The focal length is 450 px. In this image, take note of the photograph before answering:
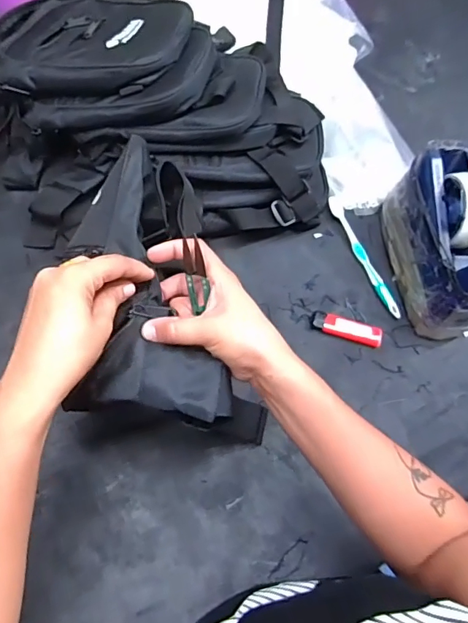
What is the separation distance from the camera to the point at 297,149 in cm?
57.5

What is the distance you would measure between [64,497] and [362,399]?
1.109 ft

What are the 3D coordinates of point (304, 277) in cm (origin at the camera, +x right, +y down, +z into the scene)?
(8.7, -4.4, 58.2)

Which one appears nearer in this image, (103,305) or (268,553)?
(103,305)

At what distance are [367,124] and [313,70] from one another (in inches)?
5.22

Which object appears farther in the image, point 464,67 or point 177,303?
point 464,67

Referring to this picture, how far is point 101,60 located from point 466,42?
2.278 feet

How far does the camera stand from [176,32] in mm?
494

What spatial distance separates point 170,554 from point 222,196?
1.309ft

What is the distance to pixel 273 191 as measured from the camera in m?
0.558

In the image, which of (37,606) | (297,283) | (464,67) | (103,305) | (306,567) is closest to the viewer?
(103,305)

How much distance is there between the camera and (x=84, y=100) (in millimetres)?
504

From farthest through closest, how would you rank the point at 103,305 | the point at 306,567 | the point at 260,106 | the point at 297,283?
the point at 297,283
the point at 260,106
the point at 306,567
the point at 103,305

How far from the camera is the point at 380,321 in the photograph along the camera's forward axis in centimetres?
56.8

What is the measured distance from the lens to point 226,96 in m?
0.514

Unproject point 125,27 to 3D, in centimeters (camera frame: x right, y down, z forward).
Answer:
(-12.8, -33.3, 51.4)

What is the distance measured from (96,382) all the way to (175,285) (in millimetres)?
109

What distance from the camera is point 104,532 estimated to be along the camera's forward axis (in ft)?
1.401

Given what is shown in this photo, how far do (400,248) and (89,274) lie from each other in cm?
42.2

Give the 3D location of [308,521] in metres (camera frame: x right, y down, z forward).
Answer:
(0.072, 0.211, 0.462)

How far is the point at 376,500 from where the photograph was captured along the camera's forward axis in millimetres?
358

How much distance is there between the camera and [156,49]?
1.577ft

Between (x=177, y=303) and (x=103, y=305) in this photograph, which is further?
(x=177, y=303)
